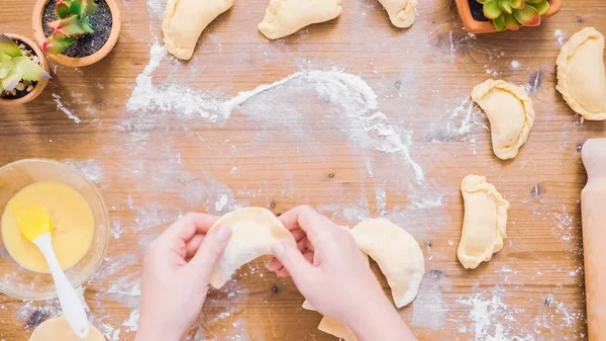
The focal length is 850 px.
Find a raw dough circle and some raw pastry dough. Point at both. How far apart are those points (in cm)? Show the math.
Raw dough circle: pixel (247, 240), depth ≈ 96.3 cm
Raw pastry dough: pixel (481, 222), depth ≈ 102.5 cm
Offset across the image ≈ 27.7 cm
Depth offset = 102.5 - 96.3 = 6.2 cm
Distance = sqrt(offset across the image^2 + depth offset^2) = sqrt(27.7^2 + 6.2^2) = 28.4 cm
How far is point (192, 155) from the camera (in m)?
1.032
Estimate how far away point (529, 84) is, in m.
1.048
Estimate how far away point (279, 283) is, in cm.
103.5
